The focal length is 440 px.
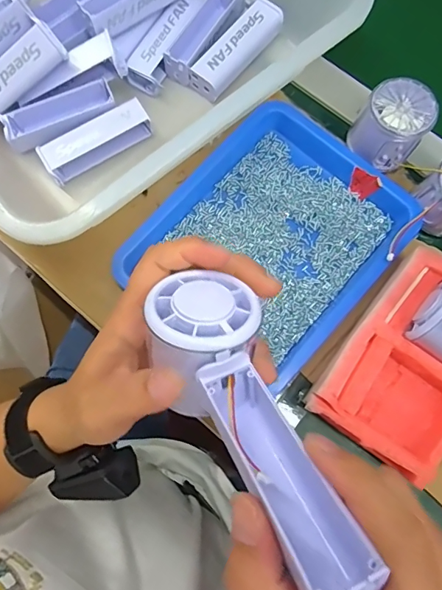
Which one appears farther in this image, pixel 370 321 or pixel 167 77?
pixel 167 77

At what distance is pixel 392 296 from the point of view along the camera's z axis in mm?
341

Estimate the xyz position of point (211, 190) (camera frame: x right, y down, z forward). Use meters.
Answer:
(-0.009, -0.094, 0.396)

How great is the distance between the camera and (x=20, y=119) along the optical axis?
0.387m

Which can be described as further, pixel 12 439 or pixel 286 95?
pixel 286 95

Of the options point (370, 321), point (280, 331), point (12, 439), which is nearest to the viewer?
point (12, 439)

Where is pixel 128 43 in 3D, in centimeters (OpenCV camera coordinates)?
(-8.6, -23.2, 40.1)

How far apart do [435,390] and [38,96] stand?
0.414 meters

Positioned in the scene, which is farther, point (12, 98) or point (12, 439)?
point (12, 98)

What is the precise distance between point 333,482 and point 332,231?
0.264 meters

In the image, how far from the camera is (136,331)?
0.235 m

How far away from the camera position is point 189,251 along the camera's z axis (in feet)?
0.741

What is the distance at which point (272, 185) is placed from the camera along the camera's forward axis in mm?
398

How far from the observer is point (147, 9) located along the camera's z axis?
1.294ft

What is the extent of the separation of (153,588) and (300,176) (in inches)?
13.55

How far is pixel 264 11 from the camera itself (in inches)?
15.87

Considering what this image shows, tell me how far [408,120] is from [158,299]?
26.9 centimetres

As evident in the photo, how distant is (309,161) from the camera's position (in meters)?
0.406

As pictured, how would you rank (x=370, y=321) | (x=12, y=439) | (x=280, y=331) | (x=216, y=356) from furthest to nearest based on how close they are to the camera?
1. (x=280, y=331)
2. (x=370, y=321)
3. (x=12, y=439)
4. (x=216, y=356)

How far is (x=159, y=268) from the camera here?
0.231m

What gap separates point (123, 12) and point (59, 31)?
0.217 feet

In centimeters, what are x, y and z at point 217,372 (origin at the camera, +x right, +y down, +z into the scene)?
(-0.2, 3.5, 20.4)

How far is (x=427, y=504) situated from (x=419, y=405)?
0.078m
